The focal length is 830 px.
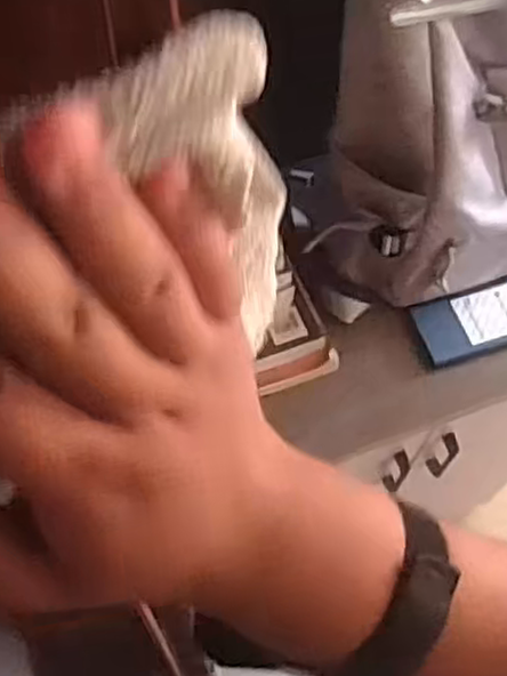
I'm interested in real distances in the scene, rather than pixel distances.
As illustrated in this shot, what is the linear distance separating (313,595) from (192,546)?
5.2cm

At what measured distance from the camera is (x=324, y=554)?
0.281 meters

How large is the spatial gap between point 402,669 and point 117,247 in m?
0.195

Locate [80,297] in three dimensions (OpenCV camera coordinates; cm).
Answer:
(-3.9, -0.9, 18.8)

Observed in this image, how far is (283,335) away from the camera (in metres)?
0.841

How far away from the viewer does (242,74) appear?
18.7cm

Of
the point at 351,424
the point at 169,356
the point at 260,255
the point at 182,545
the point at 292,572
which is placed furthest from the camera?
the point at 351,424

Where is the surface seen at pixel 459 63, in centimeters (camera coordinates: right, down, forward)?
(16.9, -22.5, 67.4)

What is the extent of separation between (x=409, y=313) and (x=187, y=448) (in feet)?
2.234

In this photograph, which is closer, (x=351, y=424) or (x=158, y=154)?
(x=158, y=154)

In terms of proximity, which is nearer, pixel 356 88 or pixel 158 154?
pixel 158 154

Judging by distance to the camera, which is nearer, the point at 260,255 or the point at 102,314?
the point at 102,314

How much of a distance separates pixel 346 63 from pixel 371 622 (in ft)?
1.749

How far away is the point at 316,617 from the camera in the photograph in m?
0.280

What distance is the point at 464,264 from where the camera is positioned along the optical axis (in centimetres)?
81.8

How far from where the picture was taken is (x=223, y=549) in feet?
0.853

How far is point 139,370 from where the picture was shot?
0.211 m

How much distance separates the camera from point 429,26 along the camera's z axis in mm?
622

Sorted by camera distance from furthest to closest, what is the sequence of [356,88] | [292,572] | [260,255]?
[356,88] → [260,255] → [292,572]

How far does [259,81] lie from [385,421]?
707 mm

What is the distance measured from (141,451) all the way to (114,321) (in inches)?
1.59

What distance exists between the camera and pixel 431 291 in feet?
2.810

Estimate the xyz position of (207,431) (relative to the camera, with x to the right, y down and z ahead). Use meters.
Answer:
(-0.014, 0.027, 0.244)
